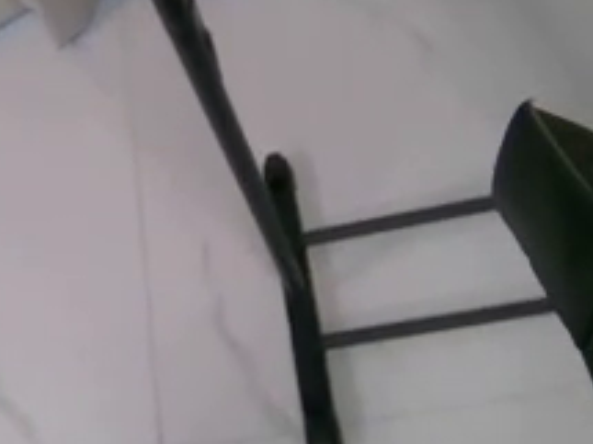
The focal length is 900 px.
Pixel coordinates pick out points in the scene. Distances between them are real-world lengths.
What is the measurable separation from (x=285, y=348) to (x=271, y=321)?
0.133 ft

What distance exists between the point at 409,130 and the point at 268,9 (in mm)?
308

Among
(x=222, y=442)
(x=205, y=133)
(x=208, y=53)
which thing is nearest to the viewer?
(x=208, y=53)

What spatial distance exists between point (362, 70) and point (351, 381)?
1.491 ft

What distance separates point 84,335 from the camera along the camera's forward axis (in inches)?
46.79

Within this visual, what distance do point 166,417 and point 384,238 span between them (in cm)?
35.5

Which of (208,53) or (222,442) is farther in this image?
(222,442)

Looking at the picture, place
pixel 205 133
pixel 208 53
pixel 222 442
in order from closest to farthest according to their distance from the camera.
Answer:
pixel 208 53 < pixel 222 442 < pixel 205 133

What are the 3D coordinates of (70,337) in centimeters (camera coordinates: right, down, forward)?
(-30.4, 15.8, 119.0)

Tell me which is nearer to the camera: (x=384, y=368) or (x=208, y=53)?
(x=208, y=53)

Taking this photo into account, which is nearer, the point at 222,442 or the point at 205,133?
the point at 222,442

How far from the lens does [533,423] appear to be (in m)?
1.075

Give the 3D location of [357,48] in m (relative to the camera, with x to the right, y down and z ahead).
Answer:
(0.082, -0.252, 1.342)

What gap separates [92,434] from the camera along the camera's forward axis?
1.126 m

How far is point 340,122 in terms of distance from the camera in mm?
1290

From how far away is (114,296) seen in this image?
120.9 centimetres

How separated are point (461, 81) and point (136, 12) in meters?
0.518

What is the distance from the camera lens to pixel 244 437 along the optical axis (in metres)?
1.103

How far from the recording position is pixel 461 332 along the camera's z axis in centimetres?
112.9

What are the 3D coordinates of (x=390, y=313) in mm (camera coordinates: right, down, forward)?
(105, 109, 1151)

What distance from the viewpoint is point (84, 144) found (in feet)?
4.372

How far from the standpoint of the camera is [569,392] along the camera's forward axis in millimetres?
1082

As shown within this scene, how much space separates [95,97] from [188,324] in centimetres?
41.6
